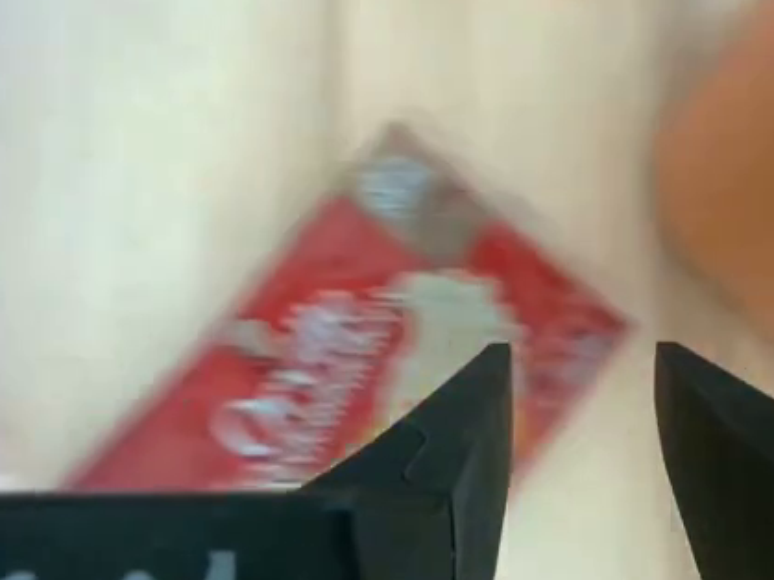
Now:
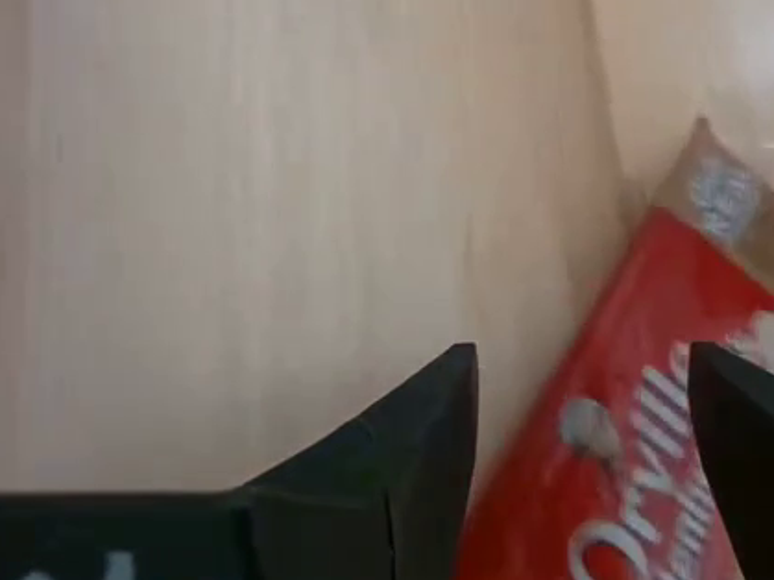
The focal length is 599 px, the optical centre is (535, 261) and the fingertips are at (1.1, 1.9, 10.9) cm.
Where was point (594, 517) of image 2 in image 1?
[243, 396]
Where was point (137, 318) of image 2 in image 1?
out of view
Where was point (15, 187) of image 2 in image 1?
out of view
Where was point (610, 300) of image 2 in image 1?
[285, 256]
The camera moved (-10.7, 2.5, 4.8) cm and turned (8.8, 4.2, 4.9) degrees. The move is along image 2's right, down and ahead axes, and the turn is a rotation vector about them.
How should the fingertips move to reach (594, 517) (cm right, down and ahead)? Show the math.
In image 1: (243, 396)
Lens distortion: small
With the camera's turn undone = (243, 396) rotated by (-8.8, -4.2, -4.9) degrees = (187, 534)
Parallax in x = 187 - 594 = -407 px
Pixels from centre = 187 - 535 = -348 px
Depth = (focal length * move right - pixels from centre * move ahead) / parallax = (599 * (-10.7) - (-348) * 4.8) / (-407) = (-6409.3 - (-1670.4)) / (-407) = -4738.9 / (-407) = 11.6 cm
Right of the camera = (x - centre x) * depth / focal length = (594 - 535) * 11.6 / 599 = 1.1 cm
Down from the camera = (y - centre y) * depth / focal length = (517 - 261) * 11.6 / 599 = 5.0 cm
From the fingertips = (right, down, depth) - fingertips = (1.1, 5.0, 11.6) - (1.1, 1.9, 10.9) = (0.0, 3.1, 0.7) cm
Between the fingers? no
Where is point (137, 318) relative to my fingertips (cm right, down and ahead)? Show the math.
In image 1: out of view, so can't triangulate
Depth by eye ~ 10.1 cm
Right of the camera = (x - centre x) * depth / focal length = (137 - 535) * 10.1 / 599 = -6.7 cm
Down from the camera = (y - centre y) * depth / focal length = (318 - 261) * 10.1 / 599 = 1.0 cm
From the fingertips = (right, down, depth) - fingertips = (-6.7, 1.0, 10.1) - (1.1, 1.9, 10.9) = (-7.8, -0.9, -0.8) cm
Between the fingers? no
